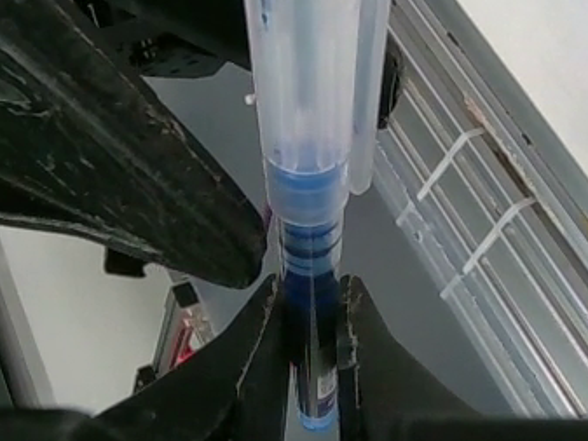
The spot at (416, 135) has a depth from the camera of 39.4 cm.
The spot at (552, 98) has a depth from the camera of 29.7 cm.
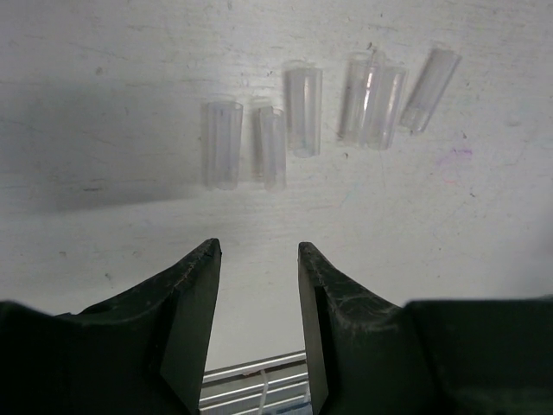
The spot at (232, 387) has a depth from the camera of 31.0 cm.
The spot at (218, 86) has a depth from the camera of 14.3 cm.
